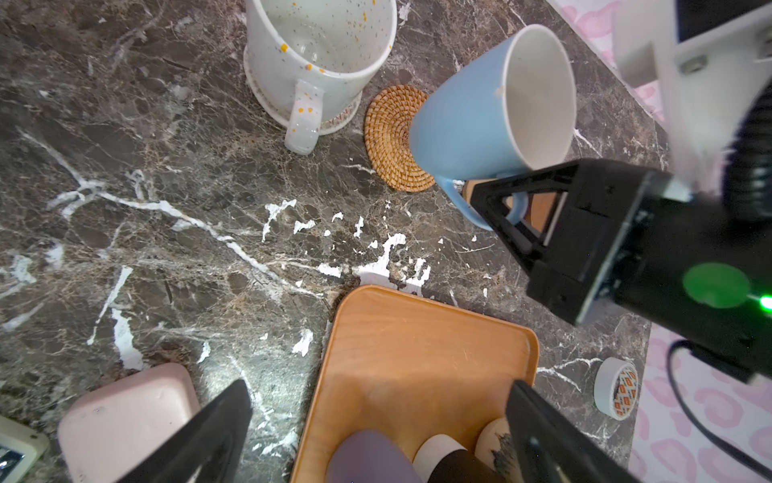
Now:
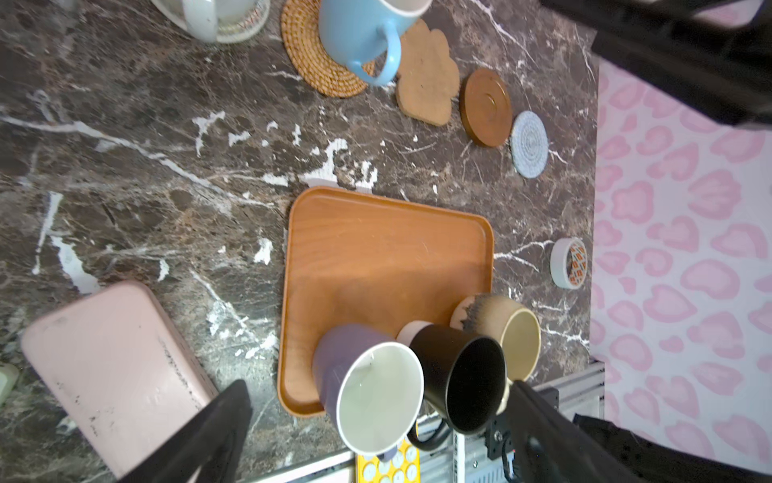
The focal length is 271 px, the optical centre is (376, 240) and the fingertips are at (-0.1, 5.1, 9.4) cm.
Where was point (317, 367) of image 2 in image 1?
[330, 476]
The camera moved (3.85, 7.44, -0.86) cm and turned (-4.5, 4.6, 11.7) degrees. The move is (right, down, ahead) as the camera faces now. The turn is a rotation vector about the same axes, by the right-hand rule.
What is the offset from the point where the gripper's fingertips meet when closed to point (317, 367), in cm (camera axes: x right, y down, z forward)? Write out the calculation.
Same point in image 1: (330, 476)
Lens distortion: small
With the camera's turn undone = (330, 476) rotated by (4.5, -4.6, -11.7) degrees = (356, 449)
Disparity in y = 449 - 367 = 82 px
Pixels from centre = 449 - 240 = 209 px
Depth = (focal length × move down - pixels from centre × move ahead) / disparity = (271 × 7.44 - 209 × (-0.86)) / 82 = (2016.24 - (-179.74)) / 82 = 2195.98 / 82 = 26.8 cm
Right of the camera ≈ -5.8 cm
Down from the camera ≈ 11.7 cm
From the fingertips = (right, down, depth) - fingertips = (-5.8, 11.7, 26.8) - (-0.1, 5.1, 9.4) = (-5.7, 6.6, 17.4) cm
Between the fingers? no
